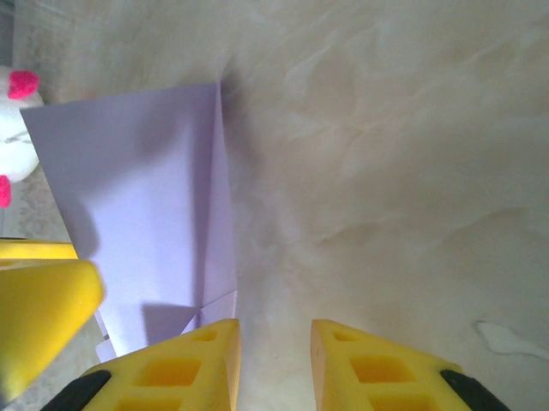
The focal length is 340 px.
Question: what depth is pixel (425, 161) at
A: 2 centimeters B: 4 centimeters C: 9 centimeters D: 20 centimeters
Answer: C

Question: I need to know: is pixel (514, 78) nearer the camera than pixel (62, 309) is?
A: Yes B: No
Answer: A

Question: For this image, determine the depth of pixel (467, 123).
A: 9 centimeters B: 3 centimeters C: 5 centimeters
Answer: A

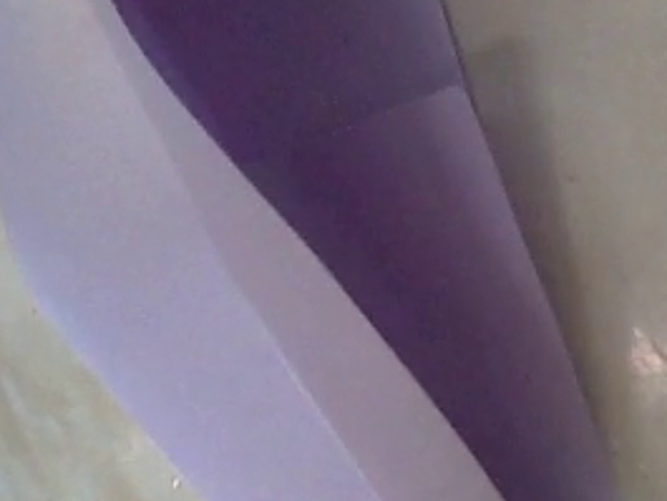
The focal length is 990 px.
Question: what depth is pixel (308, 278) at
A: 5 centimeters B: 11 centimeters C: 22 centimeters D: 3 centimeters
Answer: B

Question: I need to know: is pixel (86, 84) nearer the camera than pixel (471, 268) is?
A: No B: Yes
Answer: A

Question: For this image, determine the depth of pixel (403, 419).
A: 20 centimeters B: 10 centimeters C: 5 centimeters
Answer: B

